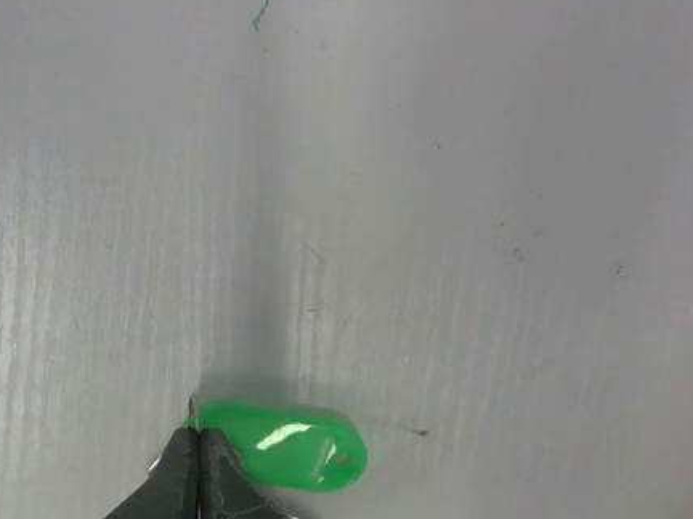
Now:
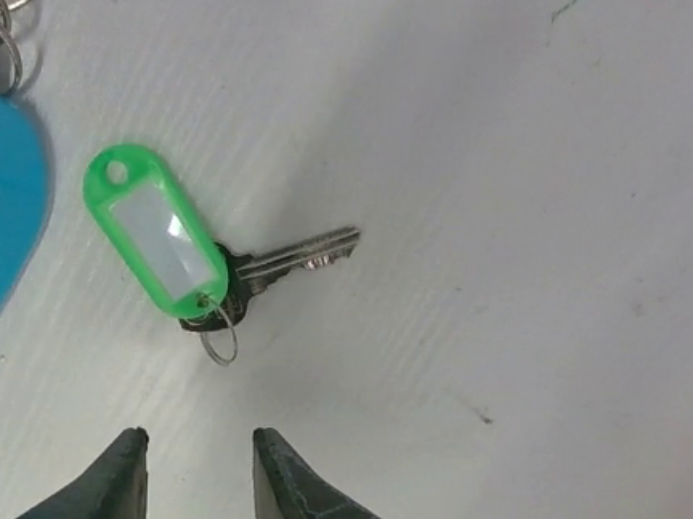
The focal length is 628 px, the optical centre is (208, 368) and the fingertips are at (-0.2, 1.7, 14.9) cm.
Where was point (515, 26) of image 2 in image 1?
[225, 49]
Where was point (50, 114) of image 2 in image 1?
out of view
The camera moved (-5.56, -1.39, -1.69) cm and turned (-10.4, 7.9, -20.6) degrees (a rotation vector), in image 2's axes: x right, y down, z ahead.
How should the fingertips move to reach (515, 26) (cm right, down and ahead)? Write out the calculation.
In image 1: (225, 49)
Lens distortion: small
With the camera's turn undone = (225, 49) rotated by (10.4, -7.9, 20.6) degrees = (282, -91)
Parallax in x = 282 - 515 = -233 px
Pixels from centre = 282 - 208 = 74 px
Depth = (focal length * move right - pixels from centre * move ahead) / parallax = (628 * (-5.56) - 74 * (-1.69)) / (-233) = (-3491.68 - (-125.06)) / (-233) = -3366.62 / (-233) = 14.4 cm
Right of the camera ~ 7.1 cm
Down from the camera ~ -8.0 cm
From the fingertips = (right, down, depth) - fingertips = (7.1, -8.0, 14.4) - (-0.2, 1.7, 14.9) = (7.3, -9.7, -0.5) cm
Would closing now pinch that exact spot? no
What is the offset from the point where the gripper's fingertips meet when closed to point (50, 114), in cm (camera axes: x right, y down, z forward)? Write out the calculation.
In image 1: out of view, so can't triangulate
Depth by eye ~ 15.0 cm
Right of the camera = (x - centre x) * depth / focal length = (50 - 208) * 15.0 / 628 = -3.8 cm
Down from the camera = (y - centre y) * depth / focal length = (114 - 368) * 15.0 / 628 = -6.1 cm
From the fingertips = (right, down, depth) - fingertips = (-3.8, -6.1, 15.0) - (-0.2, 1.7, 14.9) = (-3.6, -7.8, 0.1) cm
Would closing now pinch that exact spot? no
